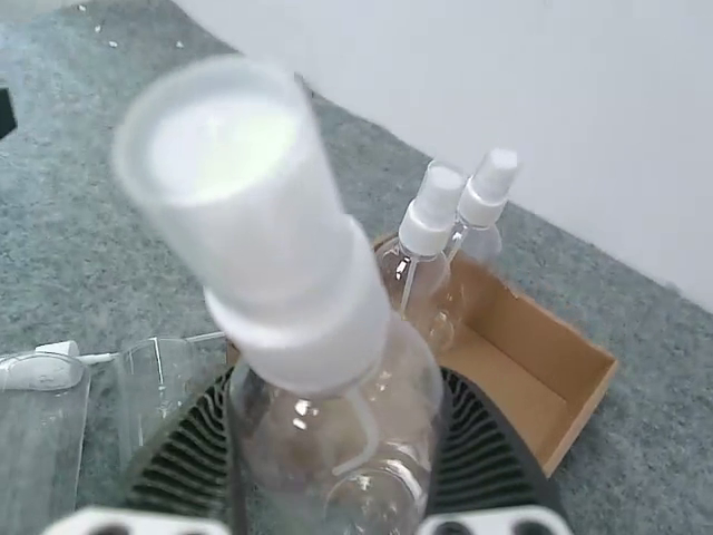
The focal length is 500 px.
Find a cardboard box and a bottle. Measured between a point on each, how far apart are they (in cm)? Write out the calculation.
Cardboard box: at (546, 376), depth ≈ 32.1 cm
Bottle: at (414, 268), depth ≈ 24.4 cm
Offset across the image ≈ 11.4 cm
Depth offset = 32.1 − 24.4 = 7.7 cm
Straight-line distance = √(offset across the image² + depth offset²) = √(11.4² + 7.7²) = 13.8 cm
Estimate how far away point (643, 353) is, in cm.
36.1
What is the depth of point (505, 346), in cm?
33.4
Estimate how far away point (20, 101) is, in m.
0.426
